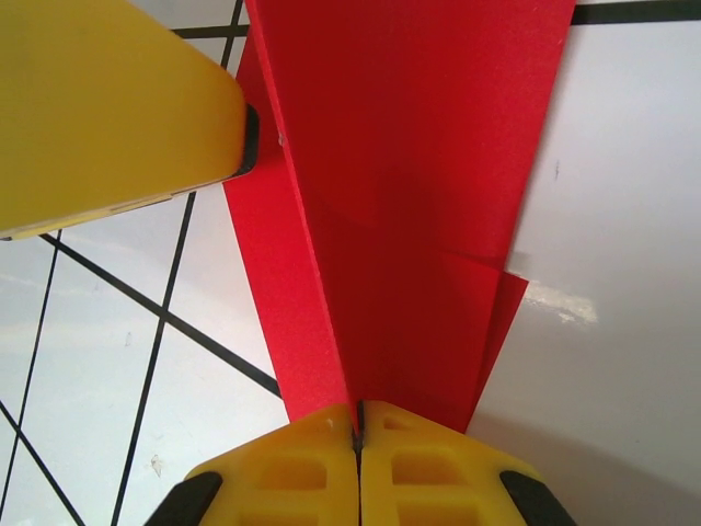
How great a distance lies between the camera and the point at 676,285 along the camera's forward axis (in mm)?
71

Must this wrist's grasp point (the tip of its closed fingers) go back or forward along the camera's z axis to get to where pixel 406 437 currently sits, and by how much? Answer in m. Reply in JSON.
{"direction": "back", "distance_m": 0.019}

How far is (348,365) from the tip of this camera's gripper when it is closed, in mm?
13

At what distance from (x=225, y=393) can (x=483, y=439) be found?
80 millimetres

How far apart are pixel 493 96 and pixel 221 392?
0.11 metres

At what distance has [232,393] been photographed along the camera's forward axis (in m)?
0.13

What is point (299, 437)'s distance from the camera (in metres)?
0.07

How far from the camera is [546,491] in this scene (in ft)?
0.19

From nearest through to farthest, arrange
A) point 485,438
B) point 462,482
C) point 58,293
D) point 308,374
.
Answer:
1. point 462,482
2. point 485,438
3. point 308,374
4. point 58,293

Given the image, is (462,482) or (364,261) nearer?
(462,482)

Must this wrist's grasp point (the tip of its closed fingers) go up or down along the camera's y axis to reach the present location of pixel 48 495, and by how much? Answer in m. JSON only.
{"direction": "down", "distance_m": 0.070}

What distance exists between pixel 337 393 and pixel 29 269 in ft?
0.69

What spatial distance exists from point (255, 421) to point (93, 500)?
0.10 m

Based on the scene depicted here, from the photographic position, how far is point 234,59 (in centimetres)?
14.2

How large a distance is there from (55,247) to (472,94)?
0.697ft

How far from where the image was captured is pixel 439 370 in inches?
3.59

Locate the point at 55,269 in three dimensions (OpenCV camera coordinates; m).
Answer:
(-0.145, 0.001, 0.210)

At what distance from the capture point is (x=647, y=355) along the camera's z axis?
72 mm

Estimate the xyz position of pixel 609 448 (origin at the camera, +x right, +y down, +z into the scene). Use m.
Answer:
(0.045, 0.031, 0.075)

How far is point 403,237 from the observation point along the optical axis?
0.10m

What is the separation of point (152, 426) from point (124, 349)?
0.03 m

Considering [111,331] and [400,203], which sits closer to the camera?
[400,203]

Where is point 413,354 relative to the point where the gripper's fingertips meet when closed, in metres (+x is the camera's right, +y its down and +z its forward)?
(0.012, -0.016, 0.000)

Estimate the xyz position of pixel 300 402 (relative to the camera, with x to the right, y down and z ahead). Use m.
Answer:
(-0.013, 0.035, 0.113)

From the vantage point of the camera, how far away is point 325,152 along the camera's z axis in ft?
0.32

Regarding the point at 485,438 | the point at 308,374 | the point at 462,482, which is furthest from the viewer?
the point at 308,374

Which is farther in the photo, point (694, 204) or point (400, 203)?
point (400, 203)
